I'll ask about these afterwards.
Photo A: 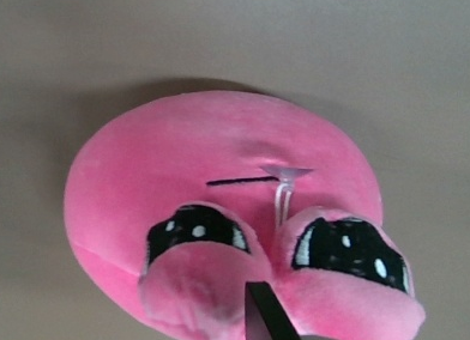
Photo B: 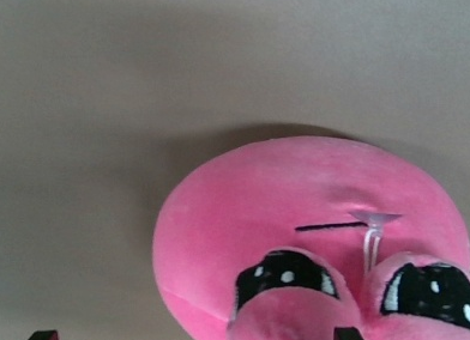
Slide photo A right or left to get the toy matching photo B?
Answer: right
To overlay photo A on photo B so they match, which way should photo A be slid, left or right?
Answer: right
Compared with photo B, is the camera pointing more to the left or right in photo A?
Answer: right
